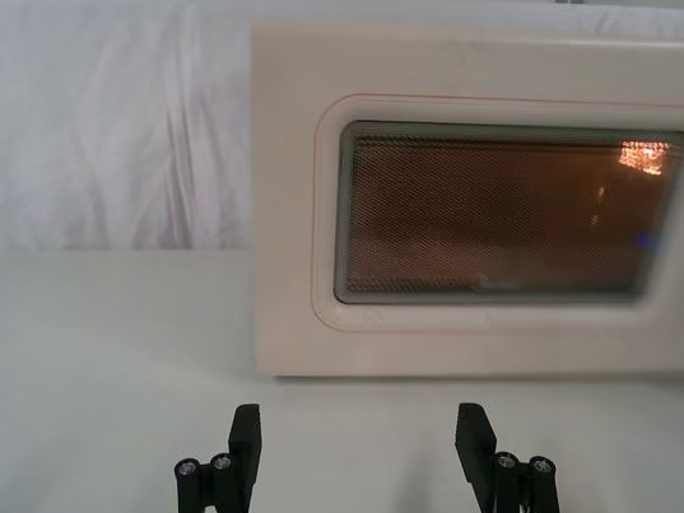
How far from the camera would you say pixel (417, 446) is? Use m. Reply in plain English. It's 0.337 m away.
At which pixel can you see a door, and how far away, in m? (493, 209), 0.343 m
